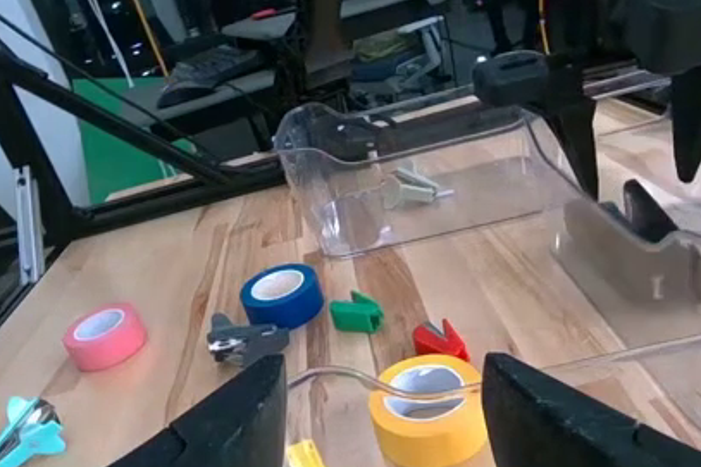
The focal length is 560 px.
To approach the yellow tape roll at column 429, row 433 from the side facing the teal staple remover, do I come in from the left or right, in the camera view? -> left
If some code reports x(the teal staple remover) < x(the blue roll at column 281, row 293) for this photo, which way across the image, left or right, does its x-axis run? -> right
Pushing the pink tape roll at column 105, row 336 from its right side in the image, would it travel toward the middle or the edge of the photo? -> the edge
Filling the blank in 'the blue roll at column 281, row 293 is to the ___ of the yellow tape roll at column 429, row 433', which word makes it false, left or right? -> right
